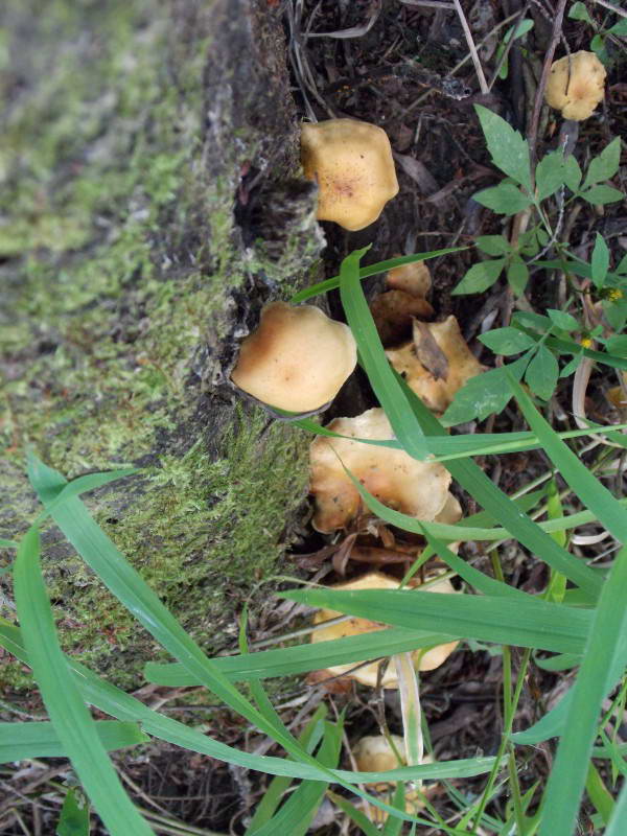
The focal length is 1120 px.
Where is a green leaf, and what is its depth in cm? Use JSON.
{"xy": [463, 617], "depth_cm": 32.4}
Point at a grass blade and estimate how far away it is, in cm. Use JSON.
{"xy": [434, 427], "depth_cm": 37.9}
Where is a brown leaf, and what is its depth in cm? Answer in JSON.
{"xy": [430, 351], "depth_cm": 43.1}
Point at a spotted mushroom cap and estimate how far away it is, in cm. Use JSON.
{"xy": [371, 472], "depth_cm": 43.3}
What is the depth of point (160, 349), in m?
0.323
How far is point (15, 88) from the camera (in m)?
0.265
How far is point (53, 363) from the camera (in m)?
0.304
